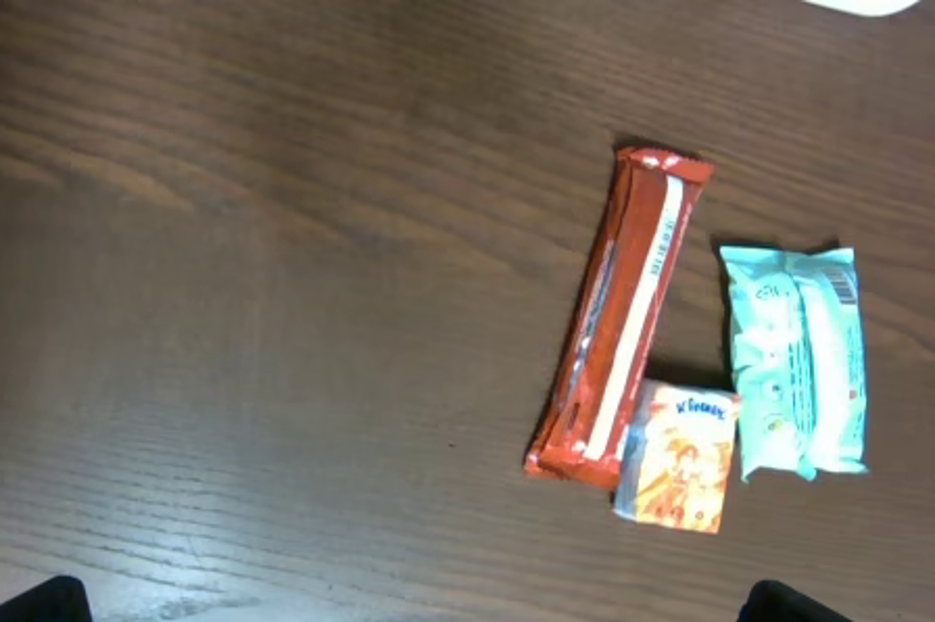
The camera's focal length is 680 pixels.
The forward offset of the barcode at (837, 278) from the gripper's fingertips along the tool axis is 10.2in.
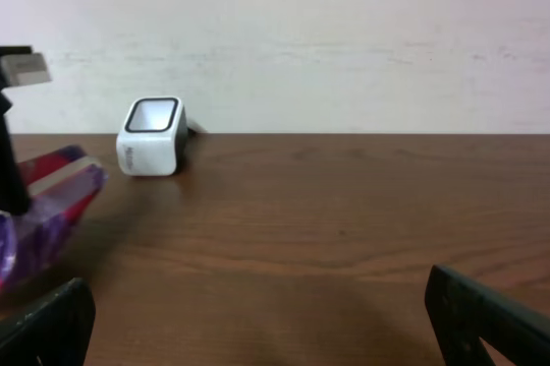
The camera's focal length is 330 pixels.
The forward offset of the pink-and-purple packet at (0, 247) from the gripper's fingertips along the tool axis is 5.0in.
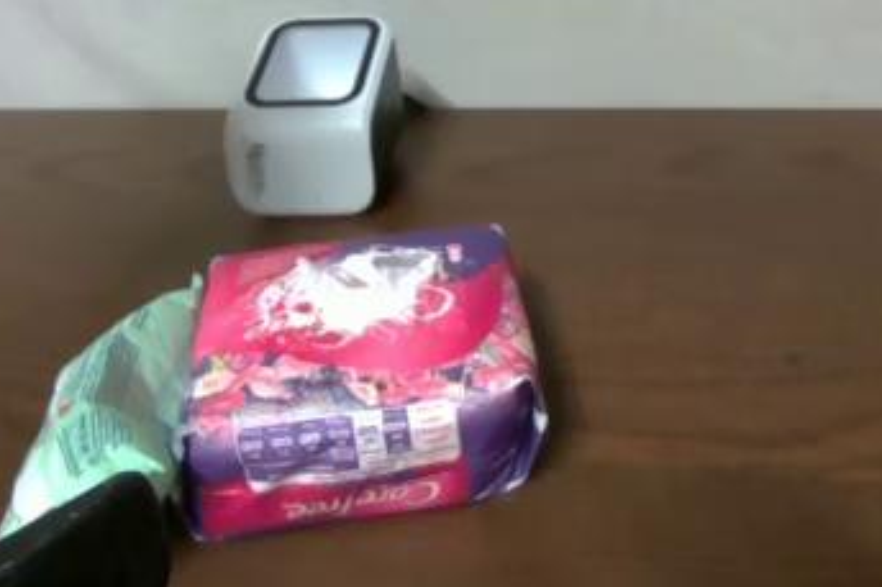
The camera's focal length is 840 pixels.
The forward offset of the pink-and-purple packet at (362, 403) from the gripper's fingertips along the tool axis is 6.3in.
